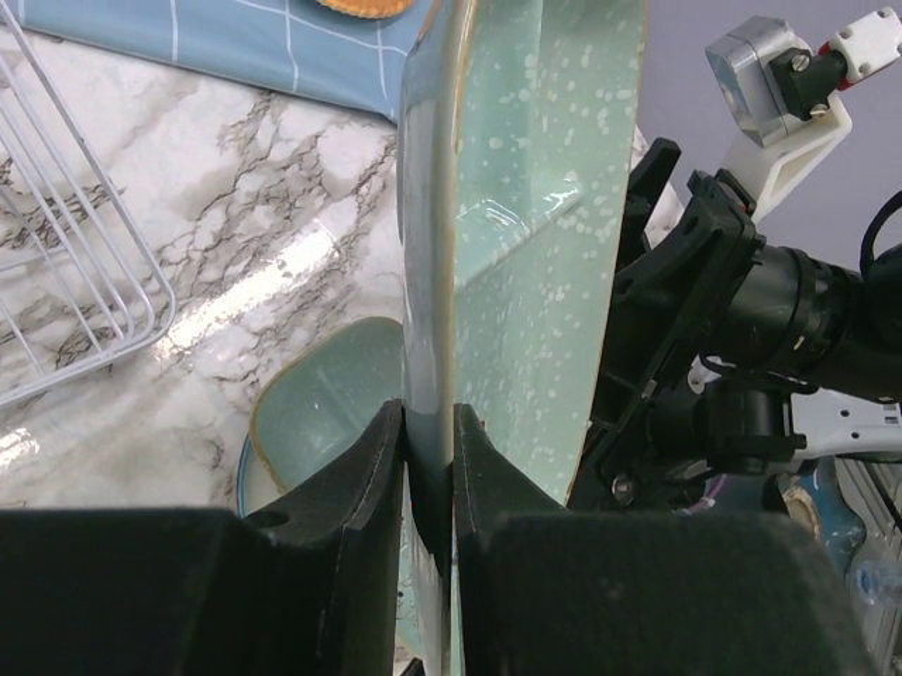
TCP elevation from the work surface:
0.255 meters
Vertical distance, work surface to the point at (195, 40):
0.016 meters
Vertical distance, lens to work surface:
0.384 meters
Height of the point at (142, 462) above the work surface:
0.000 meters
